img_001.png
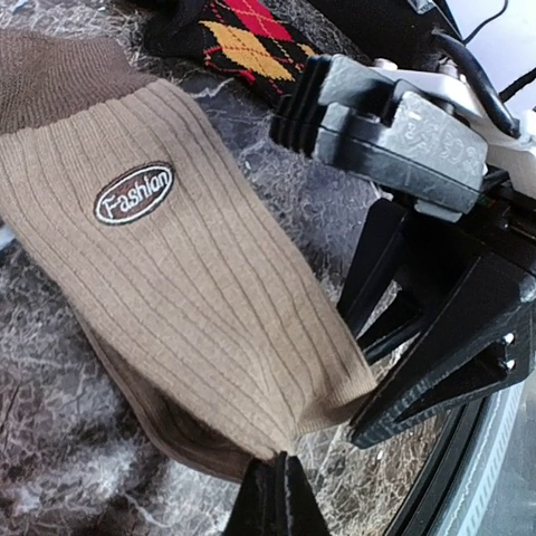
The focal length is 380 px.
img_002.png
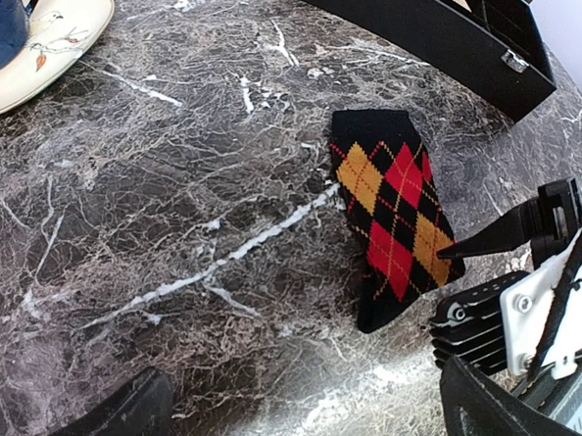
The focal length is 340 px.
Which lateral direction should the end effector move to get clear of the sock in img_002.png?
left

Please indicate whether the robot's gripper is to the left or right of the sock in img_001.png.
right

